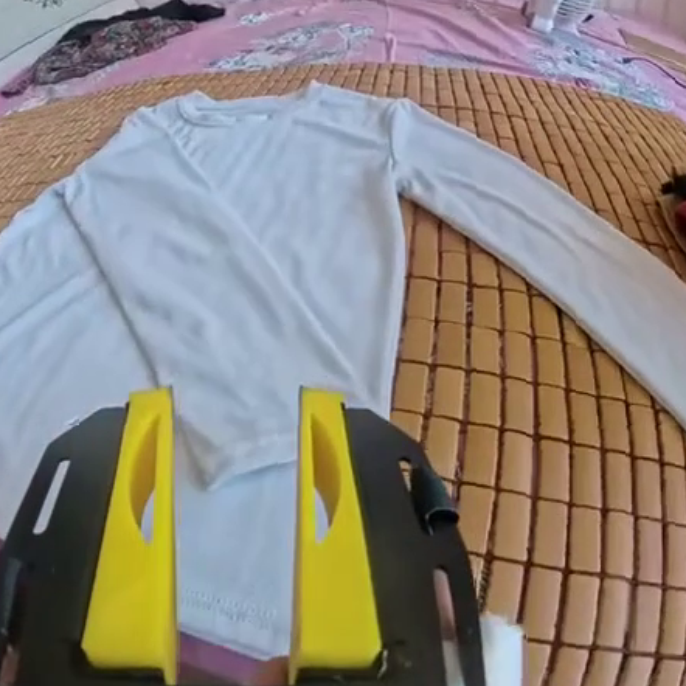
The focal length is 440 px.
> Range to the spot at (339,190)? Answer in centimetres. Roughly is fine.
44
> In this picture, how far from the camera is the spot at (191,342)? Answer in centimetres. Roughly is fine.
32
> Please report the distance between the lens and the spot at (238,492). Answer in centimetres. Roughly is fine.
25
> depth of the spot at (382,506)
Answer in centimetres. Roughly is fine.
8
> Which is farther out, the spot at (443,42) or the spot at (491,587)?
spot at (443,42)
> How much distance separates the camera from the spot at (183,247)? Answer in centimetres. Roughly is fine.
39
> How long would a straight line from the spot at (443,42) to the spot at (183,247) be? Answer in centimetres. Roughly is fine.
79
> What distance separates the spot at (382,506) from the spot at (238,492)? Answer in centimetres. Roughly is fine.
19
